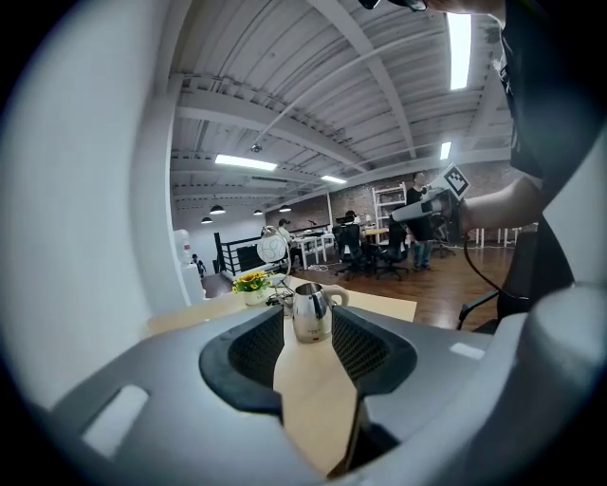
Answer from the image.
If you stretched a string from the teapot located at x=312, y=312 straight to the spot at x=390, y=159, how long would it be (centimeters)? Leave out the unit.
543
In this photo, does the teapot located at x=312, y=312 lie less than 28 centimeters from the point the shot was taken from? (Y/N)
N
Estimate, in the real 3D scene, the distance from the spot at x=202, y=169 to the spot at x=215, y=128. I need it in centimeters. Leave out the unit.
122
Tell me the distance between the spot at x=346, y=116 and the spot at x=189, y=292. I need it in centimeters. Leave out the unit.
362
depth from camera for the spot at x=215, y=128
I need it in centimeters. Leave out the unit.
179
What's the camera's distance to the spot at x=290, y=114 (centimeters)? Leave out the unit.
189
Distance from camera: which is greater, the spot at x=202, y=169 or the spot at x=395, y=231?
spot at x=202, y=169
